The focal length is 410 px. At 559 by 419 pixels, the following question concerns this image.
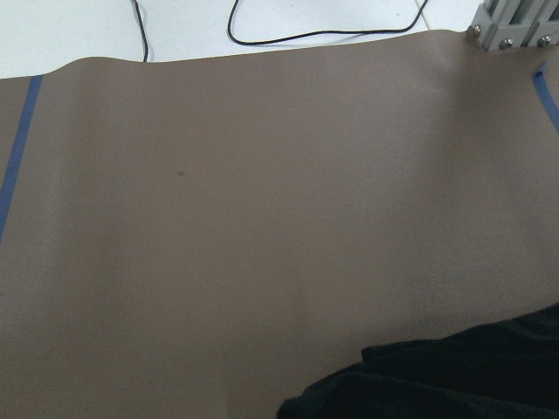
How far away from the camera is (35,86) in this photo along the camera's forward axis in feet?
1.092

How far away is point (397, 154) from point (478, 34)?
13.7cm

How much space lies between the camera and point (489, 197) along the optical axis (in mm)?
271

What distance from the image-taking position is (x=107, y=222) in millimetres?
268

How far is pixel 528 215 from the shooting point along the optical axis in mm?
263

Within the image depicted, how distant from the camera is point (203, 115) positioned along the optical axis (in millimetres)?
313

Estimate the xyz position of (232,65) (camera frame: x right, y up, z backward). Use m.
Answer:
(-0.039, 0.122, -0.339)

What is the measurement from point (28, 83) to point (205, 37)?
24.9cm

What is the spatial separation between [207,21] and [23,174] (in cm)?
34.8

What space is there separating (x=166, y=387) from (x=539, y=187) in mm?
266

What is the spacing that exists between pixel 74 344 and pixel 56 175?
4.88 inches

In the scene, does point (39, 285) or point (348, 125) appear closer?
point (39, 285)

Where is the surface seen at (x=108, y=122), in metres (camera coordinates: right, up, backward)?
(-0.131, 0.069, -0.312)

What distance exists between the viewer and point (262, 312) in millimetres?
237

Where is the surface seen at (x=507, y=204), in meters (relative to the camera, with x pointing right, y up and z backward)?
(0.150, 0.005, -0.268)

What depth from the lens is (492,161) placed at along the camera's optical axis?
0.284 meters

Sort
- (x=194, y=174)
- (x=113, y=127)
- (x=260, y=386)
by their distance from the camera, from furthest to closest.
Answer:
(x=113, y=127) > (x=194, y=174) > (x=260, y=386)

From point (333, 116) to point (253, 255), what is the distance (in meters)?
0.127

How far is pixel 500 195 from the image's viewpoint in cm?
27.1

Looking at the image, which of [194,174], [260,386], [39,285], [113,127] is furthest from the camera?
[113,127]

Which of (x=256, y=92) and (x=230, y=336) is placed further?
(x=256, y=92)

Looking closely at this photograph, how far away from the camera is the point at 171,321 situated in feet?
0.772
